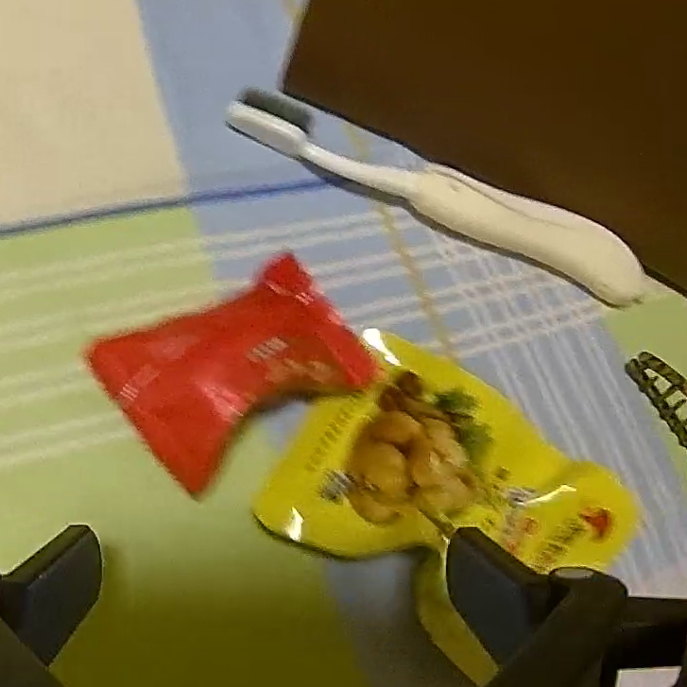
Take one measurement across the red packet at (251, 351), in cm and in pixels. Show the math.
Real size ≈ 6.9 cm
Opposite edges: (133, 426), (329, 302)
Size in pixels = √((329 − 133)² + (426 − 302)²) = 232 px
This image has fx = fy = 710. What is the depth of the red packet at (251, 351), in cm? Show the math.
Depth = focal length × real size ÷ size in pixels = 710 × 6.9 ÷ 232 = 21.1 cm
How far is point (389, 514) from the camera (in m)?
0.191
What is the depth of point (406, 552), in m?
0.202
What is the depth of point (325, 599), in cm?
19.2
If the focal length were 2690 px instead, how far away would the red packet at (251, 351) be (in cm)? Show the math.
Depth = focal length × real size ÷ size in pixels = 2690 × 6.9 ÷ 232 = 80.0 cm
